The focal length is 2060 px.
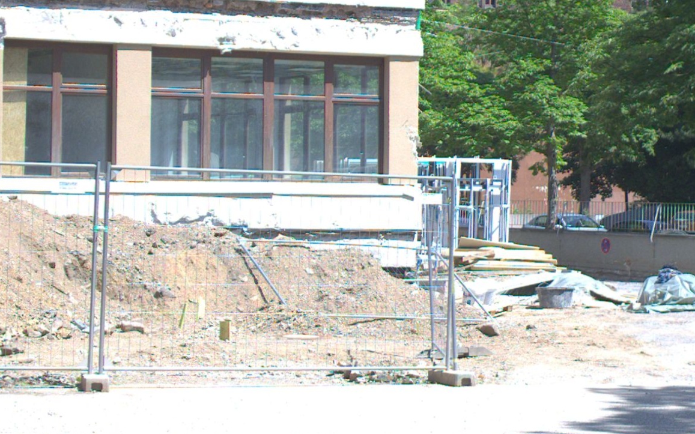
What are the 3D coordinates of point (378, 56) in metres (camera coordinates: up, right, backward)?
(3.20, 0.61, -41.32)

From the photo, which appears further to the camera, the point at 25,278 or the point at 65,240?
the point at 65,240

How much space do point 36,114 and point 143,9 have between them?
2840 millimetres

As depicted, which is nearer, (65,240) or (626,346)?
(626,346)

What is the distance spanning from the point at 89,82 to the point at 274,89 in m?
3.78

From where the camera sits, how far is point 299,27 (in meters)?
40.3

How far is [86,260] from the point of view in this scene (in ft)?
90.3

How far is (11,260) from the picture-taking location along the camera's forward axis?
2517 cm

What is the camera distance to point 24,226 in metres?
26.9

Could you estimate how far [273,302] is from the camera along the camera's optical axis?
28028 mm

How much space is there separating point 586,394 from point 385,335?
7449mm

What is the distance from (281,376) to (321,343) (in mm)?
4153

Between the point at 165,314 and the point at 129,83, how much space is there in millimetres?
12333

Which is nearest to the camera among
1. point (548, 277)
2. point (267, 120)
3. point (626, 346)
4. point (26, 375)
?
point (26, 375)

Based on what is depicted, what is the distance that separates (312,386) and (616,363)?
186 inches

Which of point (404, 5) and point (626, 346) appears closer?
point (626, 346)

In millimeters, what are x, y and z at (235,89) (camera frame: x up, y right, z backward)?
(2479, -2182, -40063)

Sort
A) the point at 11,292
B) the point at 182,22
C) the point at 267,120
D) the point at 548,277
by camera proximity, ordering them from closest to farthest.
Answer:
the point at 11,292, the point at 182,22, the point at 548,277, the point at 267,120

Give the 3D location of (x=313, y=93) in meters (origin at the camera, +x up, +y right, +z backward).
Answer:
(2.43, -0.66, -40.61)

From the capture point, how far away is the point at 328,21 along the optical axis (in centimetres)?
4063

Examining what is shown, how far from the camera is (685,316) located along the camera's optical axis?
32.0 m

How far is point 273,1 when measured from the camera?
132 feet

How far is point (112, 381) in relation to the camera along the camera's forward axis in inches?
716
